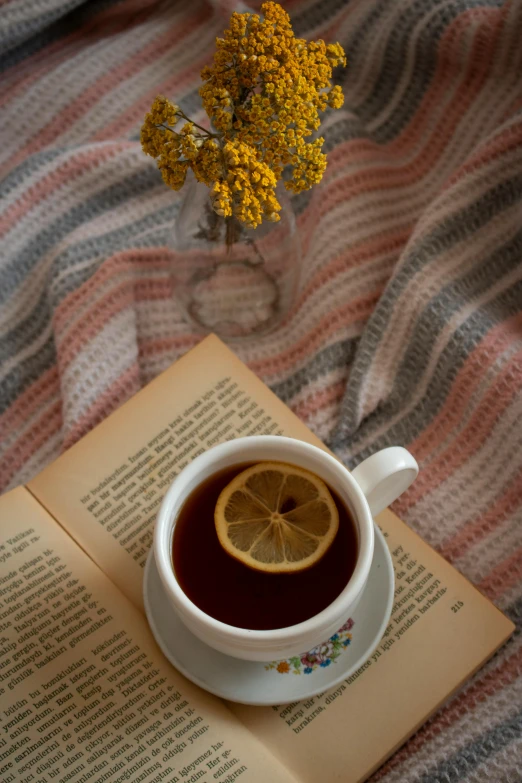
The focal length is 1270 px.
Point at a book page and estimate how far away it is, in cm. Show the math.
Location: (155, 454)
Endpoints: (69, 532), (249, 370)
Span in the image = √((249 - 69)² + (532 - 370)²) = 242 px
True span ≈ 12.3 cm
Depth = focal length × true span / span in the image = 1270 × 12.3 / 242 = 64.5 cm
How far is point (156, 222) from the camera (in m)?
0.746
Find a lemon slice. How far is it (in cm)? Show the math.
Location: (276, 518)
Endpoints: (214, 512), (338, 523)
Span in the image = √((338 - 214)² + (523 - 512)²) = 124 px
True span ≈ 5.7 cm
Depth = focal length × true span / span in the image = 1270 × 5.7 / 124 = 58.4 cm
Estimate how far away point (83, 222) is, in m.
0.744
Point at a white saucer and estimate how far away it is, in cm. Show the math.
Location: (269, 674)
Endpoints: (167, 658), (383, 632)
Span in the image = √((383 - 167)² + (658 - 632)²) = 218 px
True span ≈ 10.1 cm
Depth = focal length × true span / span in the image = 1270 × 10.1 / 218 = 58.8 cm
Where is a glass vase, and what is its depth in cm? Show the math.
Location: (233, 266)
Endpoints: (185, 184), (271, 328)
Span in the image = √((271 - 185)² + (328 - 184)²) = 168 px
True span ≈ 9.3 cm
Depth = focal length × true span / span in the image = 1270 × 9.3 / 168 = 70.3 cm
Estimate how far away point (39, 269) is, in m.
0.737
